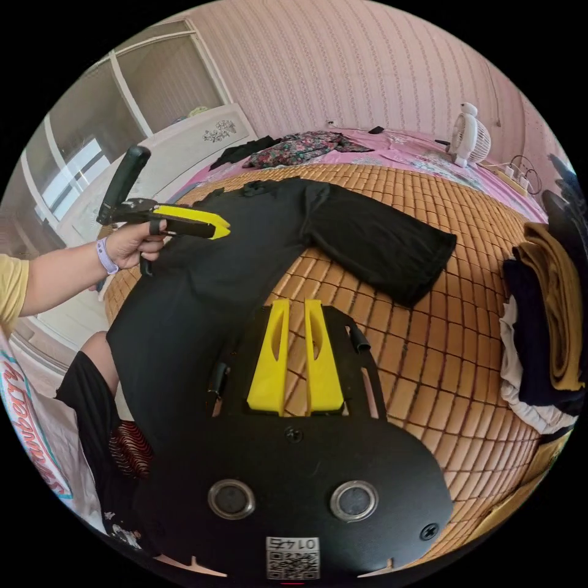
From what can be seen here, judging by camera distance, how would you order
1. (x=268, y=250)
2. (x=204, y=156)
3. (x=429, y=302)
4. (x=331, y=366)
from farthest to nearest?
(x=204, y=156) → (x=268, y=250) → (x=429, y=302) → (x=331, y=366)

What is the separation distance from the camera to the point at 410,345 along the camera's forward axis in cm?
14.4

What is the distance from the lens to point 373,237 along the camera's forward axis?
226 millimetres

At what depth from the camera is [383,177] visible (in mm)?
322

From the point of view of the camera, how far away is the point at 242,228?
33.0 cm

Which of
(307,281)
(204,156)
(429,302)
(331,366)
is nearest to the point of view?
(331,366)

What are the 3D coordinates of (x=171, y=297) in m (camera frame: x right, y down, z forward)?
(-0.228, -0.006, 0.274)

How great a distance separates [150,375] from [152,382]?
0.016 m

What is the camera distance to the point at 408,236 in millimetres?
212

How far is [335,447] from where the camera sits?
39 millimetres

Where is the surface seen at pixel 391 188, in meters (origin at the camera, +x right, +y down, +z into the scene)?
(0.207, -0.237, 0.288)

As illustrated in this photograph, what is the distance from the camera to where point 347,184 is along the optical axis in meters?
0.330

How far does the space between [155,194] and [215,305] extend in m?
1.192

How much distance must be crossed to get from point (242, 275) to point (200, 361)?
0.450ft

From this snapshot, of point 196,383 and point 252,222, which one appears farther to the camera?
point 252,222

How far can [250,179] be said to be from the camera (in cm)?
52.8

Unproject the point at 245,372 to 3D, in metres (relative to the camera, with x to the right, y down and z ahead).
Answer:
(-0.021, 0.031, 0.069)

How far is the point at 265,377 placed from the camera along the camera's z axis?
6.7 cm

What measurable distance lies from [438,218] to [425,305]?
194 millimetres

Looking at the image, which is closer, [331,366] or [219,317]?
[331,366]

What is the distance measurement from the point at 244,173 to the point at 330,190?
1.696 feet

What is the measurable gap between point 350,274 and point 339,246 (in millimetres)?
51
